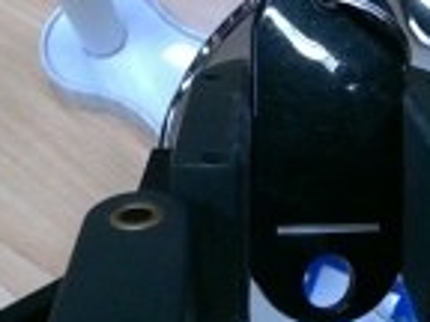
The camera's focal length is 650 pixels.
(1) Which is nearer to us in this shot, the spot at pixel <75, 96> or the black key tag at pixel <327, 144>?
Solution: The black key tag at pixel <327, 144>
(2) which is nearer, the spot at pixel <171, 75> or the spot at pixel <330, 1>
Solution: The spot at pixel <330, 1>
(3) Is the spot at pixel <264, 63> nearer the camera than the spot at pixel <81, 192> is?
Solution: Yes
